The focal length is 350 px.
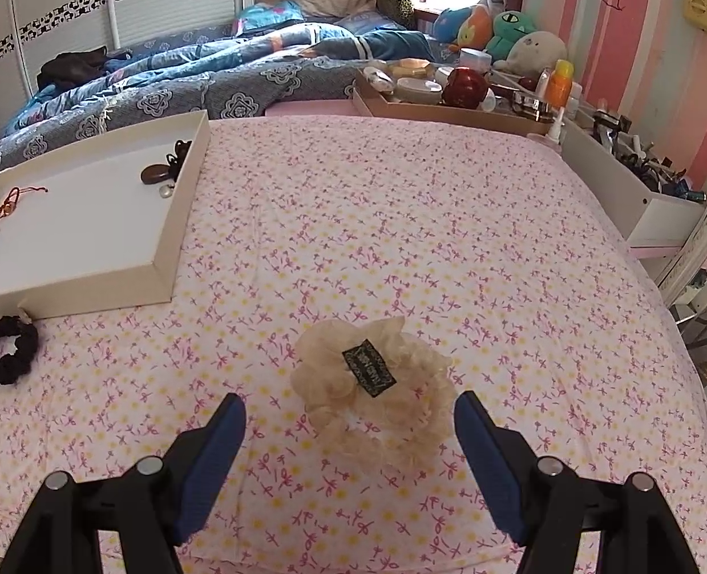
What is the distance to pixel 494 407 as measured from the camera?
16.4cm

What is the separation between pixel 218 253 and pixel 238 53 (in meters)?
1.207

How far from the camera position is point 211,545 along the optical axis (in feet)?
0.366

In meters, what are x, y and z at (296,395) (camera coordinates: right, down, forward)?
(-0.028, 0.053, 0.165)

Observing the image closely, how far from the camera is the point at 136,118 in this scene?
58.6 cm

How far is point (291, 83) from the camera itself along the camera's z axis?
62.4 cm

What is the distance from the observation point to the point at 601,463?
5.50 inches

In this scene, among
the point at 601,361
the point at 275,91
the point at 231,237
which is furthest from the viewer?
the point at 275,91

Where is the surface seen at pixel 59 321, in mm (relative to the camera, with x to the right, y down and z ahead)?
(-201, 21, 178)

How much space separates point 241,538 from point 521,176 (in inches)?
14.73

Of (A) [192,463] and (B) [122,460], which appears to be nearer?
(A) [192,463]

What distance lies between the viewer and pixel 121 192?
0.272 meters

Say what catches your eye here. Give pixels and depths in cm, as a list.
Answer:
- cream ruffled scrunchie (376, 400): 15.4 cm

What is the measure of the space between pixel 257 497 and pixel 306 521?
0.078 ft

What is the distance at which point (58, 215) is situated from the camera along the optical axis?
0.251 meters

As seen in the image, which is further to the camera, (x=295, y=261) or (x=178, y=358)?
(x=295, y=261)

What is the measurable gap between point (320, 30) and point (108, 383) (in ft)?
4.651

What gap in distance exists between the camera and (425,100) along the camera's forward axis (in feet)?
1.569
